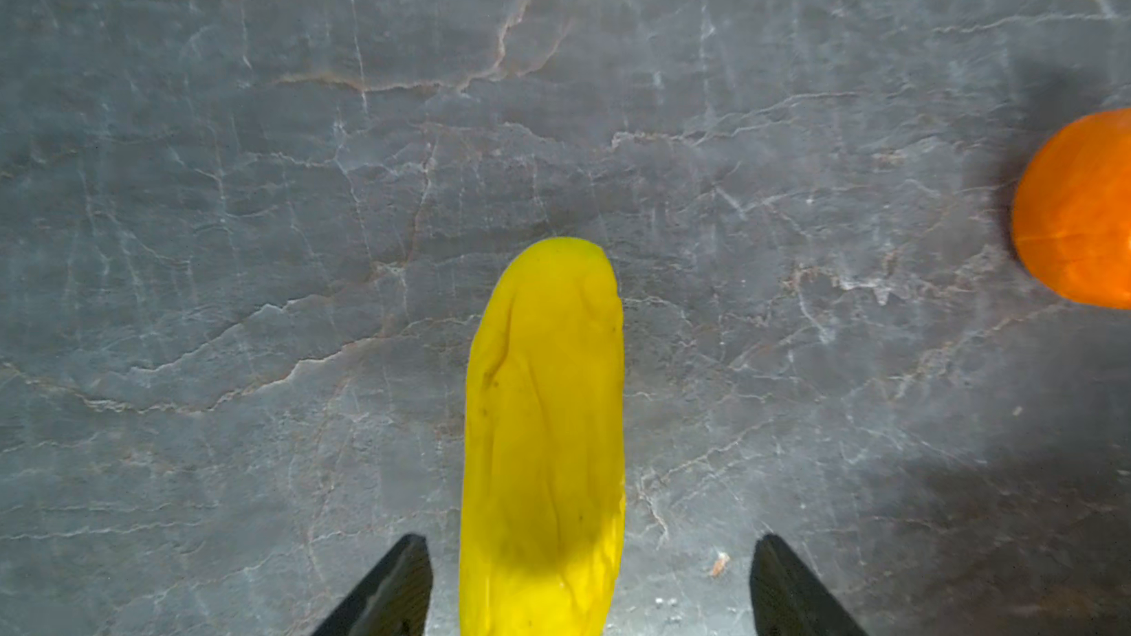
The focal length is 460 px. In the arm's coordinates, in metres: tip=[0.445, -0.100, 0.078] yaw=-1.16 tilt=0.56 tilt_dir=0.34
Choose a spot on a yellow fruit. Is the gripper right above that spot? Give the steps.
Yellow fruit: pixel (544, 474)
Going straight down, the gripper lands at: (577, 526)
Offset right in the picture: about -0.008 m
Offset up in the picture: about 0.012 m
Picture right, in the arm's axes = (cos(yaw), sin(yaw)) = (cos(-1.16), sin(-1.16)) = (0.399, -0.917)
Picture up, in the arm's axes = (-sin(yaw), cos(yaw)) = (0.917, 0.399)
Move = offset right * picture right + offset up * picture up = -0.008 * (0.399, -0.917) + 0.012 * (0.917, 0.399) = (0.008, 0.012) m
Goal = tip + move = (0.445, -0.100) + (0.008, 0.012) = (0.453, -0.088) m
Length of the move = sqrt(0.008^2 + 0.012^2) = 0.014 m
Lined up (within 0.02 m)? 0.014 < 0.02, so yes
